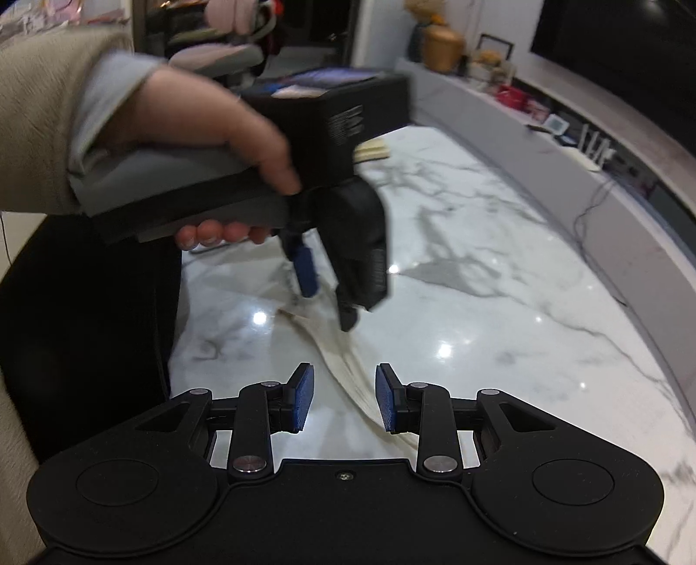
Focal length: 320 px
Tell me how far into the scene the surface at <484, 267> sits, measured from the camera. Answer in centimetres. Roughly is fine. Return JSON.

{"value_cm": 38}

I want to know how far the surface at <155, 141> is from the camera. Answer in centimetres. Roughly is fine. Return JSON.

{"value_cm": 11}

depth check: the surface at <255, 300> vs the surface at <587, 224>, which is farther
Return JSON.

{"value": "surface at <587, 224>"}

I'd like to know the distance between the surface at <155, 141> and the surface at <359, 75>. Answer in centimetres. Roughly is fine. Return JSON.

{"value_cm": 11}

